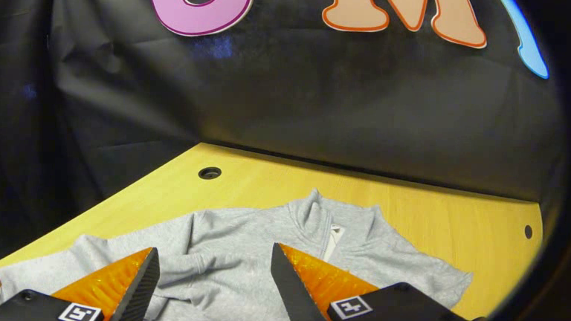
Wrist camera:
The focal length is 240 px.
Query: How far does the tabletop at (210, 172) lie from the point of view of this shot? (Unit: cm) Return JSON.
Result: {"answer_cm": 54.1}
Query: Report the point-to-point distance between the tabletop at (210, 172) and pixel (133, 73). (Unit: cm) Return JSON.
Result: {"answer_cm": 35.2}
Query: What's the distance from my viewpoint to pixel (161, 73)? (Unit: cm) Return JSON.
Result: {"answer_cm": 47.4}
Query: What's the distance from my viewpoint to pixel (71, 238)? (Unit: cm) Return JSON.
Result: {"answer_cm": 28.1}
